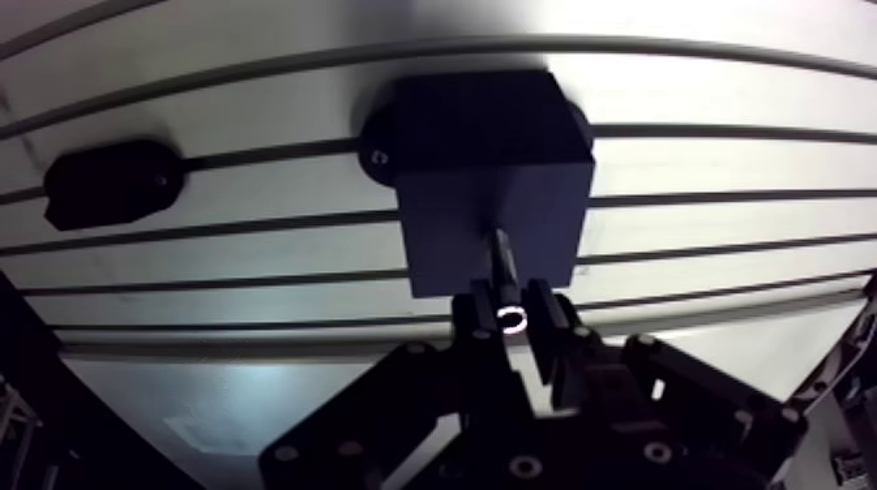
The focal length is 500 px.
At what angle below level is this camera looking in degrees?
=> 45
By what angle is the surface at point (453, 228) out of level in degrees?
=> 4
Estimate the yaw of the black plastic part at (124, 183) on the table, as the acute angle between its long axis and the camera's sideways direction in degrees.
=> 2
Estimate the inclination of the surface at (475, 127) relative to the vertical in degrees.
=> 5
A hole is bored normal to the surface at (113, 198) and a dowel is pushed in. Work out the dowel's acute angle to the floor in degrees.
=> 72
